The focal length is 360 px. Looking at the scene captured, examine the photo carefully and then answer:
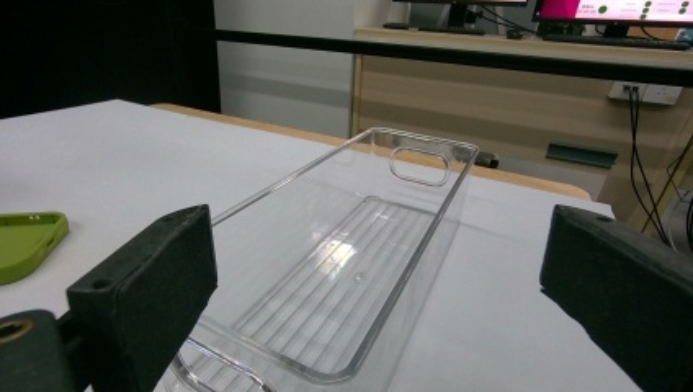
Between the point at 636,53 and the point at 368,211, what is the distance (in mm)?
1245

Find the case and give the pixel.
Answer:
(28,240)

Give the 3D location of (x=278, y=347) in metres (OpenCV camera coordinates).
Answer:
(-0.037, 0.083, 0.194)

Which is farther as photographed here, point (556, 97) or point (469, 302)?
point (556, 97)

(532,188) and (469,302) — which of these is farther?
(532,188)

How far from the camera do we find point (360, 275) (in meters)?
0.251

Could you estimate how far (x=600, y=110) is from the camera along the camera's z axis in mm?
1195

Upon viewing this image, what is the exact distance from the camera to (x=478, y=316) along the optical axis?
222 millimetres

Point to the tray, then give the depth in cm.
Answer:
[360,245], 28.4 cm

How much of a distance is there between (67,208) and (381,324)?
327mm

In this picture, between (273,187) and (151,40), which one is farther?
(151,40)

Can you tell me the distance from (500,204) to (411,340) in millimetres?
218

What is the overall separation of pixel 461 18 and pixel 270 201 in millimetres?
1821

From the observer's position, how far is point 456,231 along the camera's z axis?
0.309m

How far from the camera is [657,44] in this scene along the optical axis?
1.189 meters

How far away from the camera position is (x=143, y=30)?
142.6 cm

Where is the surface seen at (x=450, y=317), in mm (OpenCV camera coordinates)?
(65, 76, 220)

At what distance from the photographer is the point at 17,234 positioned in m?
0.270

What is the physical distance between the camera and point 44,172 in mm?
378
